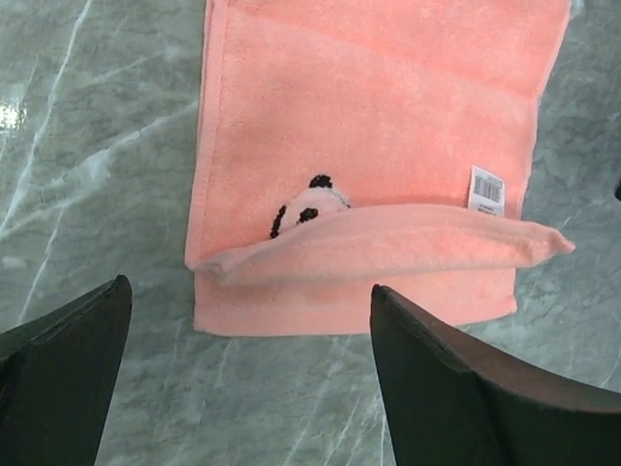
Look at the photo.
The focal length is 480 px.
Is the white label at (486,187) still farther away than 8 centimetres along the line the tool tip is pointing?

Yes

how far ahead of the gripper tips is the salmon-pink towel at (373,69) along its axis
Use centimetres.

Around 17.4 centimetres to go.

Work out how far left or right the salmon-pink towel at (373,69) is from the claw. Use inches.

2.6 inches to the right or so.

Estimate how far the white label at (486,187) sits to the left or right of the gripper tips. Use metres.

It's 0.155 metres to the right.

